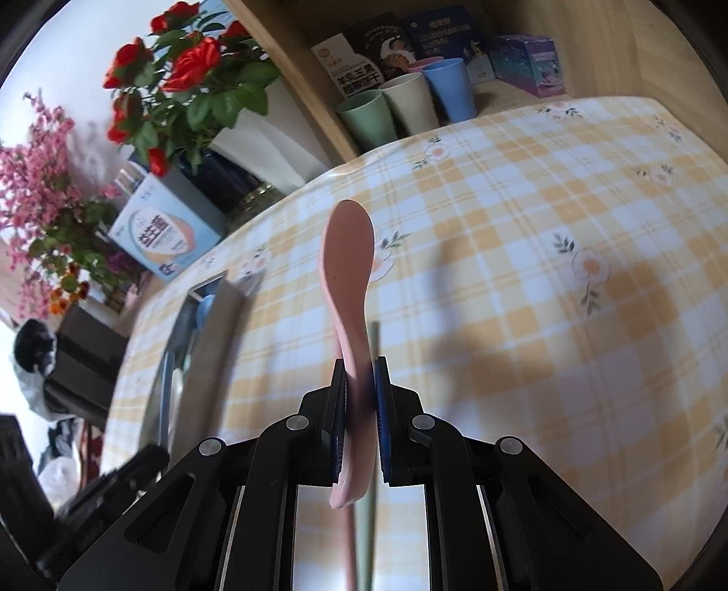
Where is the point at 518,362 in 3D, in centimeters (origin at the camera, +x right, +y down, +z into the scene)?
(9.1, 3.4, 14.0)

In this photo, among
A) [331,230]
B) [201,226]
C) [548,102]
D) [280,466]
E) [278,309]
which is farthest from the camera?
[201,226]

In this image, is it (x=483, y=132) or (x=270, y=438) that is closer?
(x=270, y=438)

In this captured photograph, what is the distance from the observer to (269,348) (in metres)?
0.247

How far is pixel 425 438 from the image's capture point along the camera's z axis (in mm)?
69

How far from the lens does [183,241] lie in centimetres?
55.6

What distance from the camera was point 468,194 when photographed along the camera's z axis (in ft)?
0.763

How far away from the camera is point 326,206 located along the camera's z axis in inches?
13.22

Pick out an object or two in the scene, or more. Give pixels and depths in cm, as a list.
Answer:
- yellow checked tablecloth [523, 282]: 16.4 cm
- pink plastic spoon [347, 254]: 13.4 cm

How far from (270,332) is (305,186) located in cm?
24.2

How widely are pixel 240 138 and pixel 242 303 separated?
8.83 inches

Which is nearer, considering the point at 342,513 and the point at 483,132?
the point at 342,513

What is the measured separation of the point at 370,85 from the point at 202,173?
1.395 feet

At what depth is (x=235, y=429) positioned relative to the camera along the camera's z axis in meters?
0.213

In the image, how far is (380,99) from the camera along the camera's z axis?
31.1 cm

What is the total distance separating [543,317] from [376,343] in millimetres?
114

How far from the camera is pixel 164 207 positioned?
47.4 centimetres

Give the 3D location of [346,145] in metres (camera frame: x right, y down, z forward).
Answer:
(-0.016, -0.208, 0.331)
